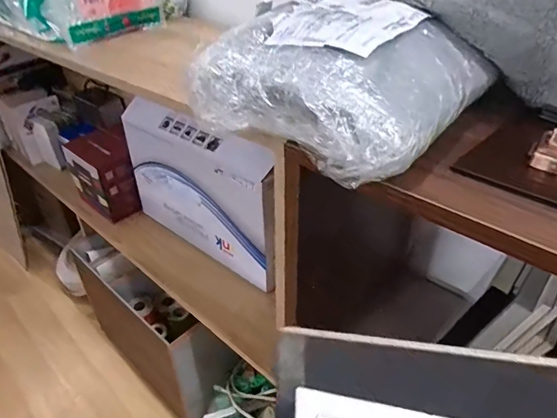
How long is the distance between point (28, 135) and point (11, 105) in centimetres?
11.1

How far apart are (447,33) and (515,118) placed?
4.04 inches

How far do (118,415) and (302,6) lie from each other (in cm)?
130.0

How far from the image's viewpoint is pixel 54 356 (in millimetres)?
1288

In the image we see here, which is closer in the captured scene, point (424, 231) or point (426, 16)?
point (426, 16)

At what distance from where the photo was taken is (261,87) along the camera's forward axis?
373mm

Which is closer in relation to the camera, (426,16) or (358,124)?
(358,124)

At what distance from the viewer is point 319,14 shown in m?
0.39

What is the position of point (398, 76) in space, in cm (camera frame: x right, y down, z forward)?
(9.1, -10.3, 34.1)

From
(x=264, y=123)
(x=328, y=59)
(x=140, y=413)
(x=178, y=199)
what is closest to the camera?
(x=328, y=59)

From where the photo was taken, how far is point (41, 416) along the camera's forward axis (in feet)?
3.97

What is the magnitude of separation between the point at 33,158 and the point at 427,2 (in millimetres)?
1415

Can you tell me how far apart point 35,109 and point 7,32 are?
41.5cm

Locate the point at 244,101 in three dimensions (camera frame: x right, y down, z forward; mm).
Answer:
(-32, -97, 385)

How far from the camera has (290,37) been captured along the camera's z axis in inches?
14.78

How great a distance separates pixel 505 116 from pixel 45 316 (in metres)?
1.51

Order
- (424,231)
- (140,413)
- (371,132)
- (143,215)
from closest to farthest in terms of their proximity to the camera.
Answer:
1. (371,132)
2. (424,231)
3. (143,215)
4. (140,413)

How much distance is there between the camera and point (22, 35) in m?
0.87

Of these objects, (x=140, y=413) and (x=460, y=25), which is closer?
(x=460, y=25)

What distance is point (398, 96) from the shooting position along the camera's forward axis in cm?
33.1

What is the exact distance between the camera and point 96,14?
728mm

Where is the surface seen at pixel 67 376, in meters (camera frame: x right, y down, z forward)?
(-0.665, 0.529, 1.250)

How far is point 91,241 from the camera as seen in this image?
3.792 feet
